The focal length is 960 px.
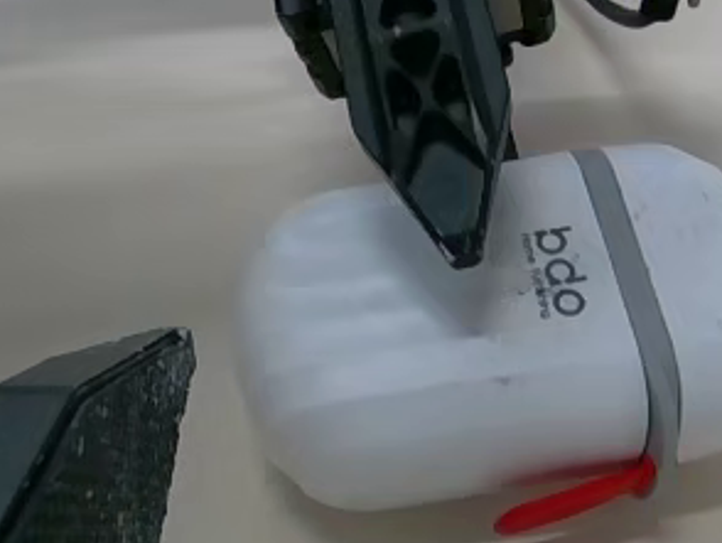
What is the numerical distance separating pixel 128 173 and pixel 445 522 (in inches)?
5.36

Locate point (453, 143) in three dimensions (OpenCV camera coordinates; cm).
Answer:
(1.7, -2.3, 17.3)

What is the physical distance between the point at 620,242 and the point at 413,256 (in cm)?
4.3

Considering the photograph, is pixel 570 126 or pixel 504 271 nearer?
pixel 504 271

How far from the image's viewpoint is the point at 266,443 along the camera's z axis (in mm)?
193

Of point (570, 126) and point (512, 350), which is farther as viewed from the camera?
point (570, 126)

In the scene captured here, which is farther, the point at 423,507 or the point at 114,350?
the point at 423,507

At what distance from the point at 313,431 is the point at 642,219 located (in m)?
0.082

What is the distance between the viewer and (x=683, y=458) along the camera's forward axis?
0.613ft

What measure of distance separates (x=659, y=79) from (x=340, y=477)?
17.7 cm

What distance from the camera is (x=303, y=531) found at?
0.199 metres

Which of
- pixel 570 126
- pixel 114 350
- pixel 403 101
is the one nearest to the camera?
pixel 114 350

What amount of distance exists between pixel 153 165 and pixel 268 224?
0.044 m

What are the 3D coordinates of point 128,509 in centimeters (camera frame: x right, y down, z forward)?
(-2.0, 2.1, 8.4)

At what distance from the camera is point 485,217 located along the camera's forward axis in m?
0.174

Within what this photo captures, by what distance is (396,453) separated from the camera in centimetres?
18.0

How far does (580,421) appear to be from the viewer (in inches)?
7.01

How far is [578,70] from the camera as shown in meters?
0.303

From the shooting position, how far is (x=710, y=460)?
0.200 m

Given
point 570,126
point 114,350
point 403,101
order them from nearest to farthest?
point 114,350
point 403,101
point 570,126

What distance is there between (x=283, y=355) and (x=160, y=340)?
9.2 centimetres

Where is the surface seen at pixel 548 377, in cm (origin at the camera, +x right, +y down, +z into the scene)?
(3.5, 2.0, 17.6)

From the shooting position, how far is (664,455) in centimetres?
18.3
